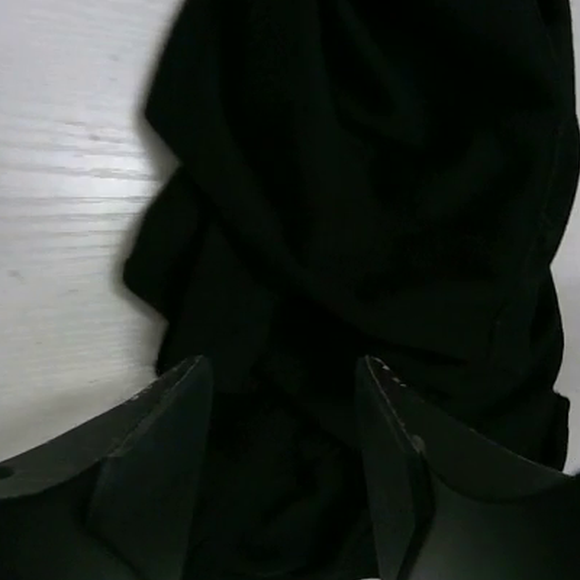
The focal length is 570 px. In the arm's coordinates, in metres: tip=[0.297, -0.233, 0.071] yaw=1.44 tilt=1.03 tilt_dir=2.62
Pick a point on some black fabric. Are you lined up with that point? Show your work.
Black fabric: pixel (364, 112)
Spot straight below the gripper: (213, 362)
Offset right in the image ~ 0.042 m
Offset up in the image ~ 0.083 m
Image right, in the arm's axes = (cos(yaw), sin(yaw)) = (cos(1.44), sin(1.44)) = (0.130, 0.991)
Image up, in the arm's axes = (-sin(yaw), cos(yaw)) = (-0.991, 0.130)
Move = offset right * image right + offset up * image up = 0.042 * (0.130, 0.991) + 0.083 * (-0.991, 0.130) = (-0.077, 0.052) m
New position = tip + move = (0.297, -0.233) + (-0.077, 0.052) = (0.220, -0.181) m
Length of the move = sqrt((-0.077)**2 + 0.052**2) = 0.093 m
Lined up (within 0.02 m)? 0.093 >= 0.02, so no
